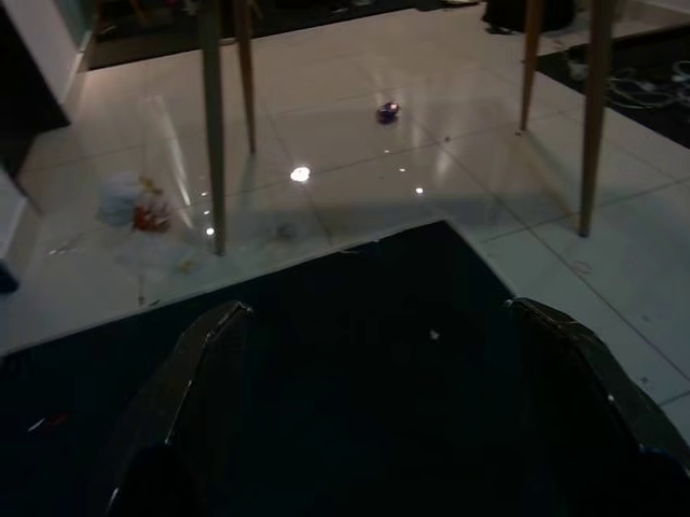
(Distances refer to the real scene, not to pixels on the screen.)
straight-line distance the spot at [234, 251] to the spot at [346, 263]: 0.33 m.
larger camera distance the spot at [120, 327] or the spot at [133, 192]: The spot at [133, 192].
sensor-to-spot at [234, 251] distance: 1.27 m.
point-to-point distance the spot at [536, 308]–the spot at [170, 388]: 0.08 m.
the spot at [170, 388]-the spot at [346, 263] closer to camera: The spot at [170, 388].
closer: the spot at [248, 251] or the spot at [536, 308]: The spot at [536, 308].
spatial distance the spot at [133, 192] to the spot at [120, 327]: 0.51 m.
